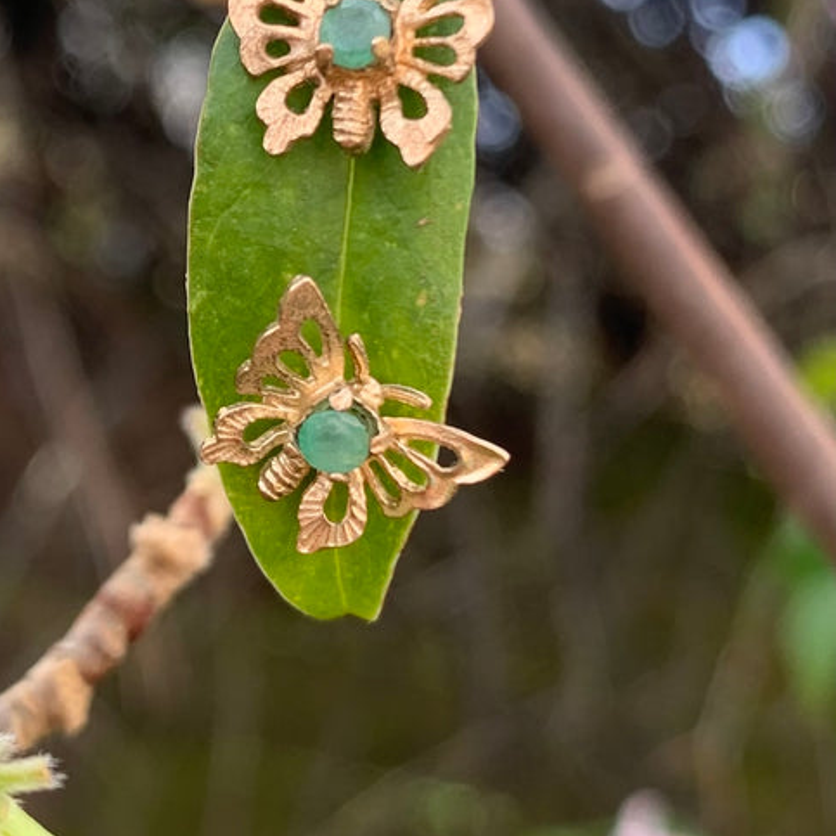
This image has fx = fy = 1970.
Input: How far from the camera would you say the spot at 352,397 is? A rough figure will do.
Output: 8 centimetres
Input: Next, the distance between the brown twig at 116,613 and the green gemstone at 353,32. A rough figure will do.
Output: 3 centimetres
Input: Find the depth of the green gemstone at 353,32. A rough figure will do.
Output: 8 centimetres
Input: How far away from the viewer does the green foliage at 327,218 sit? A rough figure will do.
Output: 8 centimetres
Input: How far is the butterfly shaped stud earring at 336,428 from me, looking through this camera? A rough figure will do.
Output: 8 centimetres
